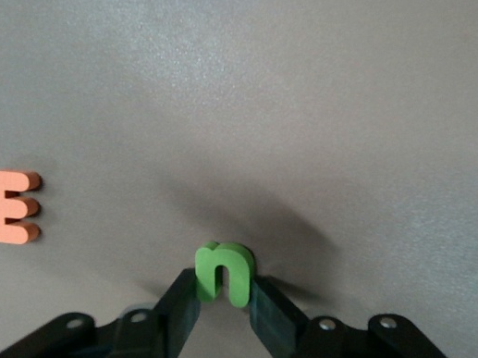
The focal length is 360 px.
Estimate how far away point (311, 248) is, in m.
0.15
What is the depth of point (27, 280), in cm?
16.2
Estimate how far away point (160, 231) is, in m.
0.15
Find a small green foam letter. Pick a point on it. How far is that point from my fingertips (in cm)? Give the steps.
Where the fingertips would meet: at (226, 300), depth ≈ 16.4 cm
Small green foam letter: at (230, 255), depth ≈ 14.4 cm
Forward = object depth - fingertip depth = 14.4 - 16.4 = -2.0 cm
Right of the fingertips ≈ 0.3 cm
Down from the fingertips ≈ -2.6 cm
Distance = √(forward² + right² + down²) = √((-2.0)² + 0.3² + (-2.6)²) = 3.3 cm
